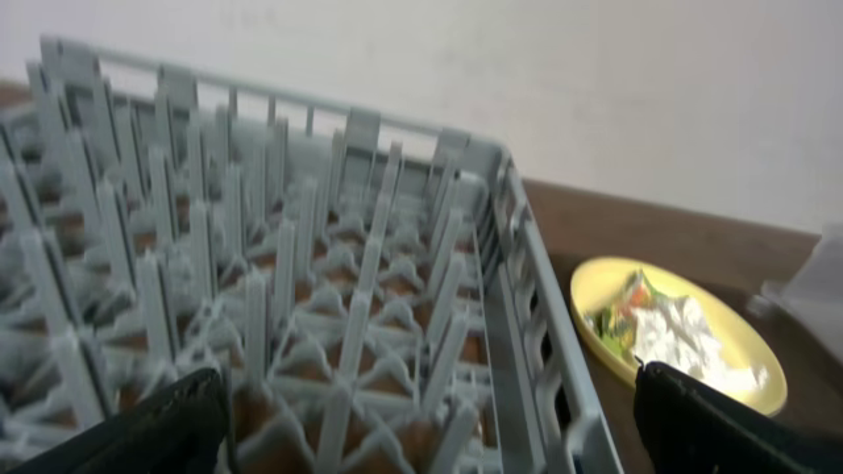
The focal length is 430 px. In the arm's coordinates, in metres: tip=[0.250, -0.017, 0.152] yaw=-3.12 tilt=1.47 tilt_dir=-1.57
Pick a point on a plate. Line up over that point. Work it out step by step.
Plate: at (731, 362)
Spot straight below the gripper: below the image
Error right in the image ≈ 0.315 m
Error up in the image ≈ 0.198 m
Image right, in the arm's axes = (cos(yaw), sin(yaw)) = (cos(-3.12), sin(-3.12)) = (-1.000, -0.022)
Image up, in the arm's axes = (-sin(yaw), cos(yaw)) = (0.022, -1.000)
Move = error right * image right + error up * image up = 0.315 * (-1.000, -0.022) + 0.198 * (0.022, -1.000) = (-0.311, -0.205) m
New position = tip + move = (0.250, -0.017) + (-0.311, -0.205) = (-0.061, -0.222) m
Length of the move = sqrt((-0.311)^2 + (-0.205)^2) = 0.372 m
Already lined up (within 0.02 m)? 0.372 >= 0.02, so no
